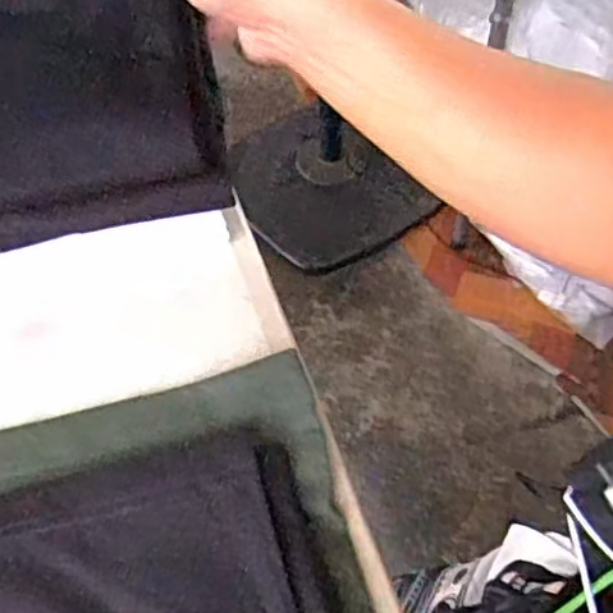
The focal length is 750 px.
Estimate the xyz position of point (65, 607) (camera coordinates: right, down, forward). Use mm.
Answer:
(-106, 132, 334)

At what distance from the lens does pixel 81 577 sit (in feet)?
1.114

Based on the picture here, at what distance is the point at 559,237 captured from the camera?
38.4 centimetres

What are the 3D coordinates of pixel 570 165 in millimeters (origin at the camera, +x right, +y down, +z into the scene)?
(129, -70, 374)

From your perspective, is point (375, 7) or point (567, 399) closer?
point (375, 7)

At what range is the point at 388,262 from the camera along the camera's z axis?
1484mm

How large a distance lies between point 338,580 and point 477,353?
1.051 metres

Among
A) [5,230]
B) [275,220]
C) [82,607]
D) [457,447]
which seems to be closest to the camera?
[82,607]

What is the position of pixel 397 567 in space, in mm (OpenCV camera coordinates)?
(128, 371, 1105)

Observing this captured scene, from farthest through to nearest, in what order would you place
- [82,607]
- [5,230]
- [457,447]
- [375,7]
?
[457,447] → [5,230] → [375,7] → [82,607]

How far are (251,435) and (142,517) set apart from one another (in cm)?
6.5

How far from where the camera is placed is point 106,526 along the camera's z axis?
34.9 cm

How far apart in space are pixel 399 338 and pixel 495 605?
34.57 inches

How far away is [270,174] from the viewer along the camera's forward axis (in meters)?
1.539

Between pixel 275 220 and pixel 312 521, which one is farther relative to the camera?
pixel 275 220

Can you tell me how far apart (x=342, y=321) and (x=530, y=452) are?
39.2 centimetres

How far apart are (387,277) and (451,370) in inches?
9.25

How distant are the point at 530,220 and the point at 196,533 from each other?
0.224m

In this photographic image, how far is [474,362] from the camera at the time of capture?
1339mm

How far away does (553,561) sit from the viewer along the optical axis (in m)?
0.526

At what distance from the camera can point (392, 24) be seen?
1.249ft

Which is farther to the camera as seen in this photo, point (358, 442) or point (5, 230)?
point (358, 442)

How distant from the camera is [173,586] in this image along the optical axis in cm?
33.4
